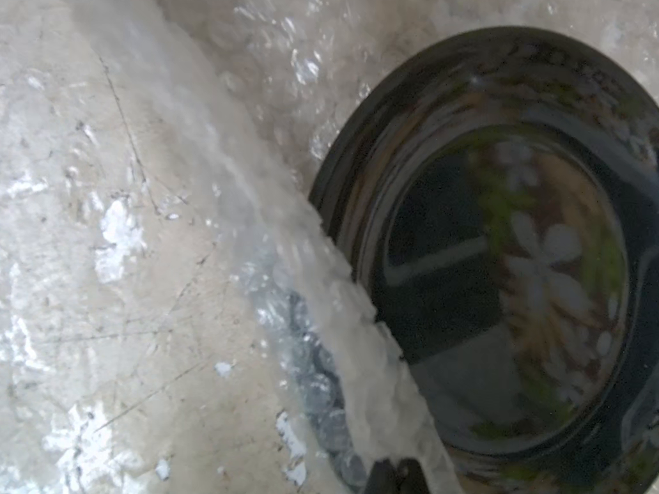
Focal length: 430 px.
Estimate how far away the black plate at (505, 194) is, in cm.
13.4
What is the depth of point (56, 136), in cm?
10.5
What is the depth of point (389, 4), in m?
0.136
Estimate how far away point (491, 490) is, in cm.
13.8
